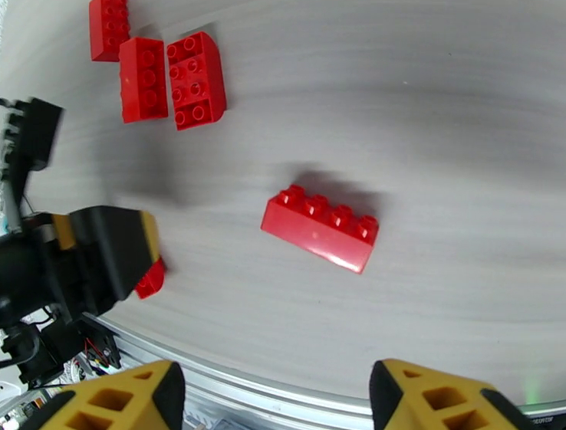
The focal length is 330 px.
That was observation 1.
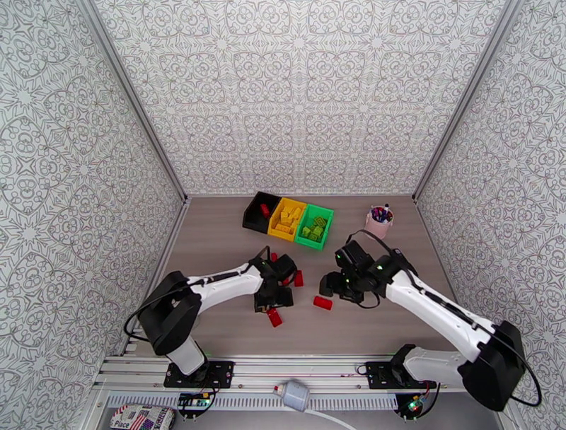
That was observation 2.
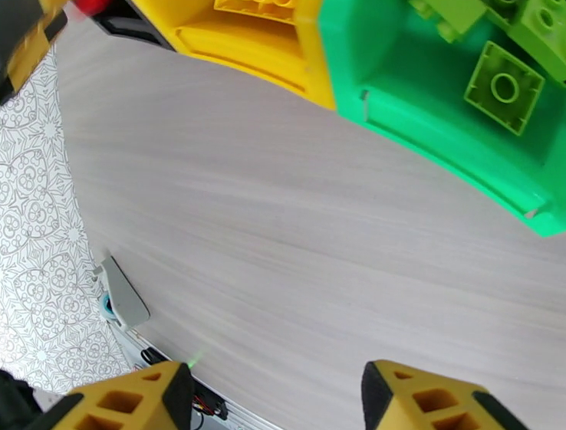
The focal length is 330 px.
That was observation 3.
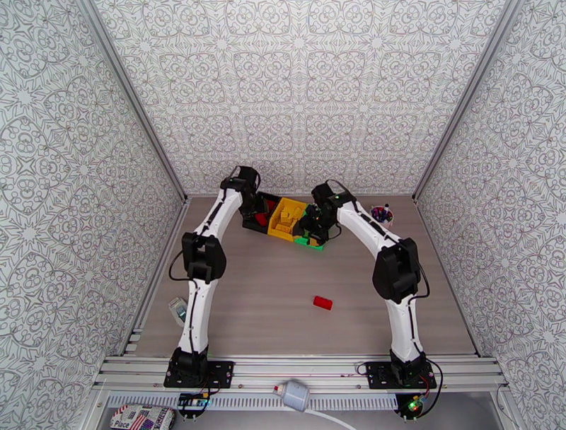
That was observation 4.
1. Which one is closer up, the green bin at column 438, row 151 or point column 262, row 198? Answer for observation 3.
The green bin at column 438, row 151 and point column 262, row 198 differ in depth, and the closer of them is the green bin at column 438, row 151.
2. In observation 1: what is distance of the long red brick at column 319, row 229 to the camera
Relative to the camera, the long red brick at column 319, row 229 sits at a depth of 172 mm.
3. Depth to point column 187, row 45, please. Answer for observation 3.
The z-distance from the camera to point column 187, row 45 is 173 mm.
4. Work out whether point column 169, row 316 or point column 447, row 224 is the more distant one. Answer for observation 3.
Between point column 447, row 224 and point column 169, row 316, the one that lies farther from the camera is point column 169, row 316.
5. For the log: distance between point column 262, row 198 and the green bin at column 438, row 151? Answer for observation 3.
As the crow flies, point column 262, row 198 to the green bin at column 438, row 151 is 143 mm.
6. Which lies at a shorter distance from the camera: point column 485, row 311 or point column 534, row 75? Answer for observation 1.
Between point column 485, row 311 and point column 534, row 75, the one that comes first in depth is point column 534, row 75.
